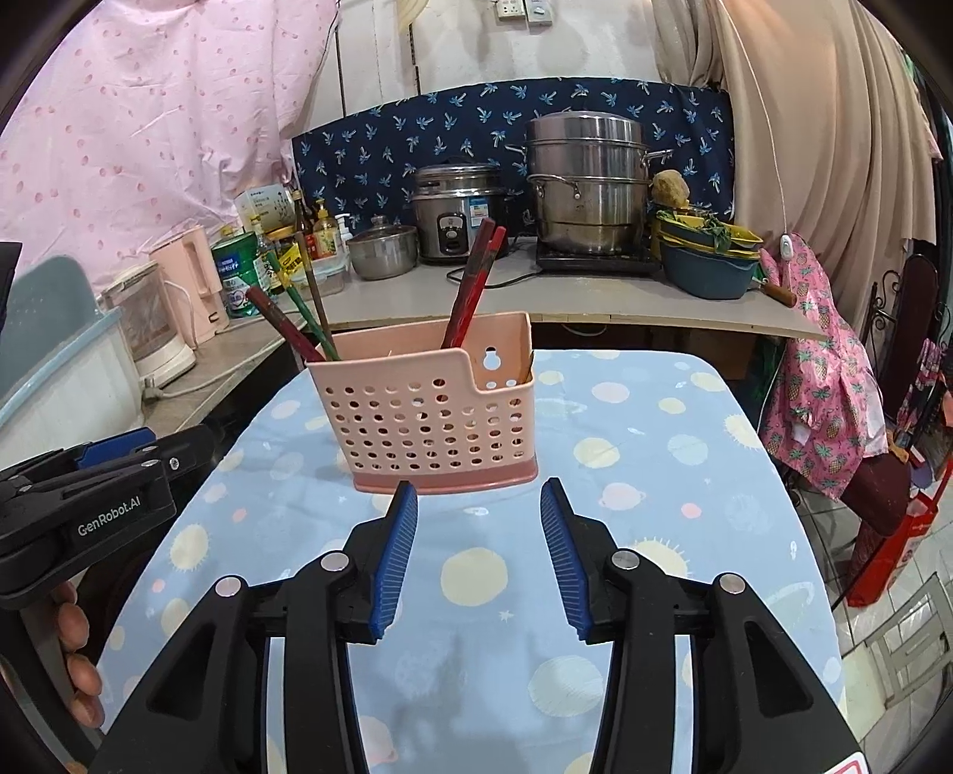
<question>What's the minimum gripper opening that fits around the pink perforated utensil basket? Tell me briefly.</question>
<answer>17.8 centimeters, roughly.</answer>
